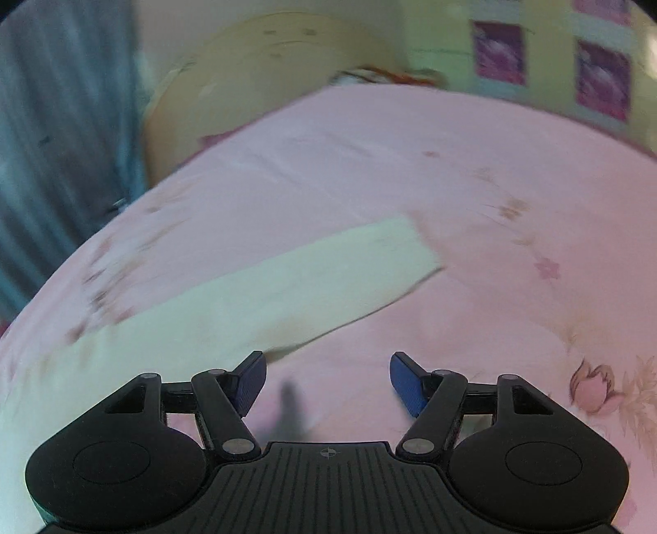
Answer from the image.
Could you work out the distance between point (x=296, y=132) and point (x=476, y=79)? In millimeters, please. Close to 2006 millimeters.
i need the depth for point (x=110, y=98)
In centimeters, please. Somewhere near 94.6 centimeters.
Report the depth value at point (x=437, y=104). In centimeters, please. Estimated at 39.7 centimeters.
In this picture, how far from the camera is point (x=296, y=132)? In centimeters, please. It's 44.0 centimeters away.
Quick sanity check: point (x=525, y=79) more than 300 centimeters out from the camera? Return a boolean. False
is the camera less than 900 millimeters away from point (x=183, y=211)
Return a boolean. True
